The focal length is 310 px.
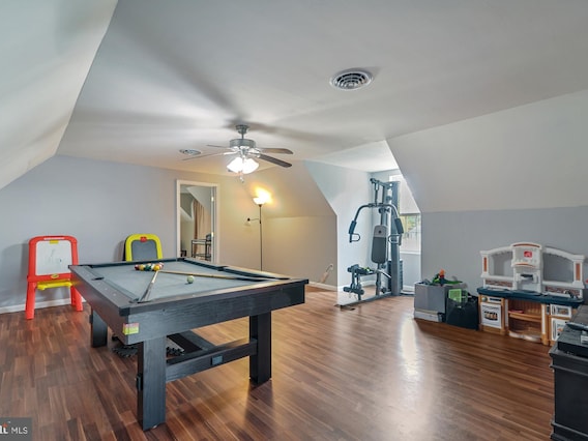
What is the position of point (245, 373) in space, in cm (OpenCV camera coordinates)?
(-43, 137, 275)

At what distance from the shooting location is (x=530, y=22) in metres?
1.73

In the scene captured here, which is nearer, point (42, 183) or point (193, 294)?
point (193, 294)

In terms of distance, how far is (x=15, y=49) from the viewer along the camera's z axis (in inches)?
53.5

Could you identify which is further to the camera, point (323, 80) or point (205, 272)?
point (205, 272)

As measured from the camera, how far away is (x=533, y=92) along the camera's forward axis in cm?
266

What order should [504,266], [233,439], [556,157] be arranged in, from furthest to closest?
[504,266] > [556,157] > [233,439]

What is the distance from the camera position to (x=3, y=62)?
55.1 inches

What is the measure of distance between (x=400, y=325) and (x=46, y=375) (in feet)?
12.5

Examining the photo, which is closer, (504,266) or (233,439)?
(233,439)

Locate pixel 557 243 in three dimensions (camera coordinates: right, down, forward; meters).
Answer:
(3.07, 0.27, 3.60)

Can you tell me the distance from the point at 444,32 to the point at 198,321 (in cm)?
233

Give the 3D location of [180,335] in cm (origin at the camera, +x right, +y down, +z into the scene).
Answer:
(-106, 108, 286)

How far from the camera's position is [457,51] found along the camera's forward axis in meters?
2.03

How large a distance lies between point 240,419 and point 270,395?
343mm

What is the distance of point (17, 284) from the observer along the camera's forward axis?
15.0ft

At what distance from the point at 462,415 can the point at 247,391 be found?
1.55 metres

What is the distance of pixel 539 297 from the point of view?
3460 mm

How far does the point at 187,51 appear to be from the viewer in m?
2.00

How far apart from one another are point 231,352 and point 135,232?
160 inches

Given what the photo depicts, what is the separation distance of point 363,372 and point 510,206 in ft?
9.37

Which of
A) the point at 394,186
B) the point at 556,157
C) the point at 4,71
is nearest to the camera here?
the point at 4,71

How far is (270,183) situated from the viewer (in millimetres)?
6520
